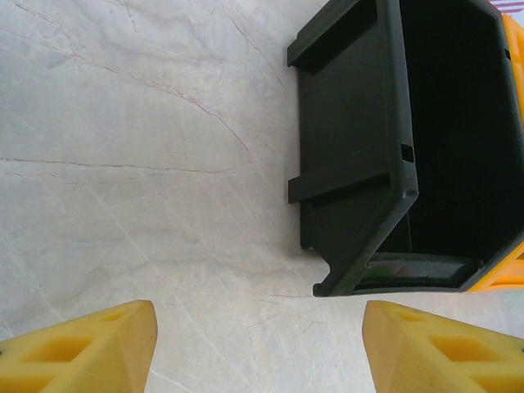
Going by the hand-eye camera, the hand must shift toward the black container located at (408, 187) up.
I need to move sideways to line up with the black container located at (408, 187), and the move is 0.06 m to the right.
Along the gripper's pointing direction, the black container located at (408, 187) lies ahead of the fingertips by 0.04 m.
